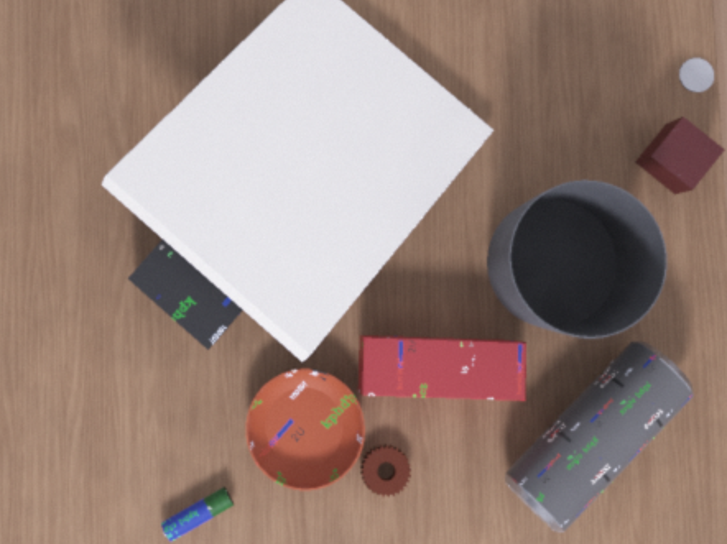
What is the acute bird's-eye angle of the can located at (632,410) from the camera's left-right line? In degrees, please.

45 deg

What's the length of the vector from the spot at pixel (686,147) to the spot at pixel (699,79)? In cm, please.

6.8 centimeters

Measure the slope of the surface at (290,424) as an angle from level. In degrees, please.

0 deg

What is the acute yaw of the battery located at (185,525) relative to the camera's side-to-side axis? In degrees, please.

30 deg

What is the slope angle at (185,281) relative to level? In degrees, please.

0 deg

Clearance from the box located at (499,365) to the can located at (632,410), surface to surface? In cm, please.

2.6 centimeters

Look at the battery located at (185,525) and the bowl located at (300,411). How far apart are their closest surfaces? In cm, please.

2.9 centimeters

